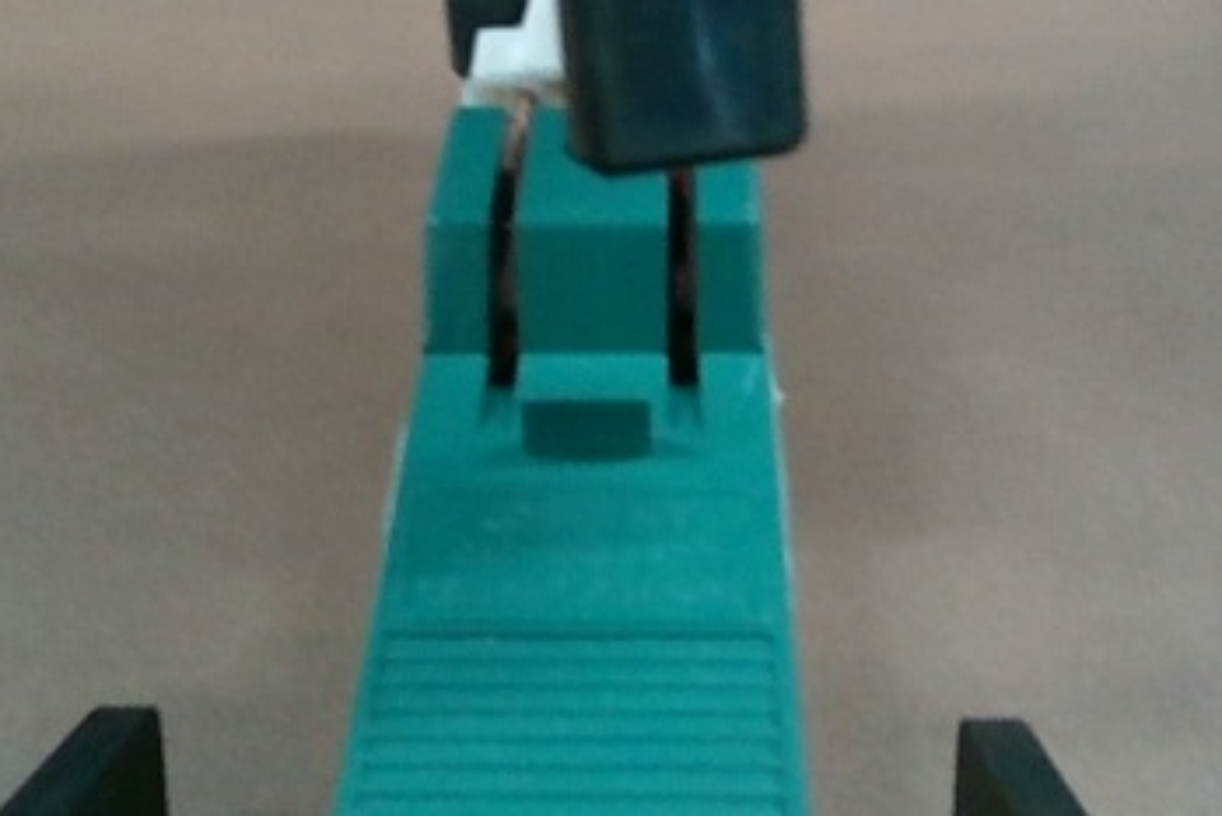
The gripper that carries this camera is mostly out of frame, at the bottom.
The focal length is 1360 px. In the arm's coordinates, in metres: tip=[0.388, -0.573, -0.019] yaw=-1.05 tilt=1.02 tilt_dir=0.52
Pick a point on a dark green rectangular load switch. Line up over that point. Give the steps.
Dark green rectangular load switch: at (568, 656)
Going straight down, the gripper lands at: (559, 794)
Gap right in the picture ≈ 0.004 m
Gap up in the picture ≈ -0.011 m, after correcting for the viewing angle (in raw pixels, the point is above the landing spot)
Picture right, in the arm's axes = (cos(yaw), sin(yaw)) = (cos(-1.05), sin(-1.05)) = (0.498, -0.867)
Picture up, in the arm's axes = (-sin(yaw), cos(yaw)) = (0.867, 0.498)
Move = gap right × picture right + gap up × picture up = 0.004 × (0.498, -0.867) + (-0.011) × (0.867, 0.498) = (-0.008, -0.009) m
New position = tip + move = (0.388, -0.573) + (-0.008, -0.009) = (0.380, -0.582) m
Length of the move = √((-0.008)² + (-0.009)²) = 0.012 m
Lined up before moving (within 0.02 m)? 0.012 < 0.02, so yes
